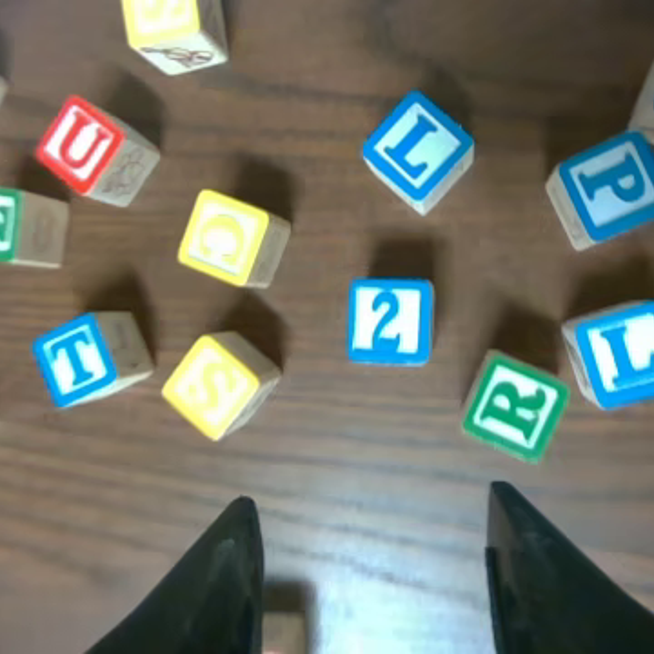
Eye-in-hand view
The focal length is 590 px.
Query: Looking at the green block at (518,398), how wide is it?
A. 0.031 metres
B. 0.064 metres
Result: A.
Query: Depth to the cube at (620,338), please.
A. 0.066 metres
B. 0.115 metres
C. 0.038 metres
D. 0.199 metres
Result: D.
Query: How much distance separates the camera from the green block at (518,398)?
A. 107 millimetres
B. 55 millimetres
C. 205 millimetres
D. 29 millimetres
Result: C.
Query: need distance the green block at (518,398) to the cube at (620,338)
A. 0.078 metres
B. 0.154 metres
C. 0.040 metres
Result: C.
